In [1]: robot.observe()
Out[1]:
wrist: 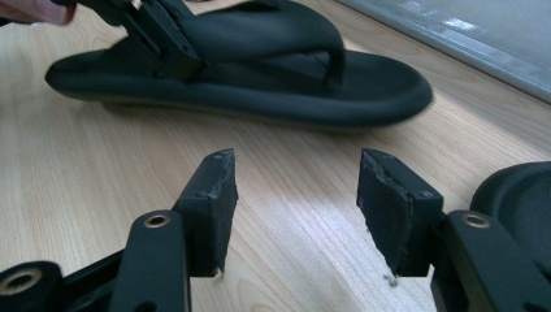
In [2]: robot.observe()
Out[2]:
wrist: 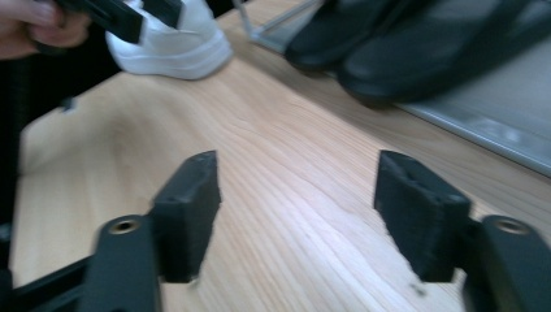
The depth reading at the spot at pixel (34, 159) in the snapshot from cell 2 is 37.5 cm.
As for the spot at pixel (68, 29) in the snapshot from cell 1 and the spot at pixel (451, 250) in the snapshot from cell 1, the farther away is the spot at pixel (68, 29) in the snapshot from cell 1.
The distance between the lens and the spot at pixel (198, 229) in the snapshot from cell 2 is 7.3 cm.
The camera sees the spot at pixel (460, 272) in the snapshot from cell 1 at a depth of 6.1 cm.
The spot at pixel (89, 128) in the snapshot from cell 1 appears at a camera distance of 24.4 cm.
